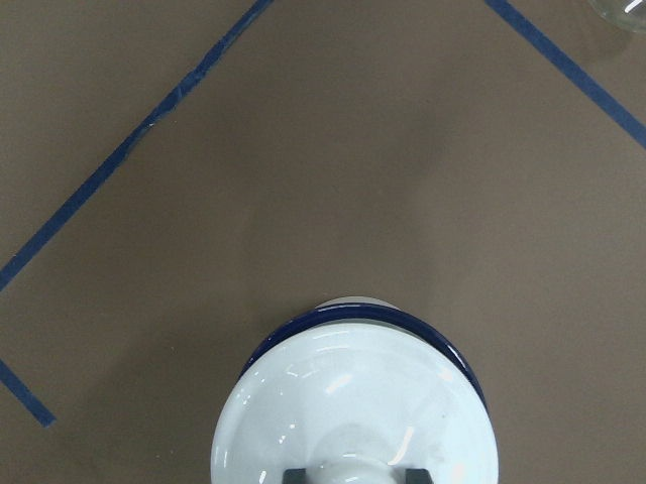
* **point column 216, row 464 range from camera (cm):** 17.5
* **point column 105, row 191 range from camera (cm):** 30.7
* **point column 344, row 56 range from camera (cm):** 29.8
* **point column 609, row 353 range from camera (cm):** 28.4
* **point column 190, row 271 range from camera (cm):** 30.2
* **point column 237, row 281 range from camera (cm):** 30.0
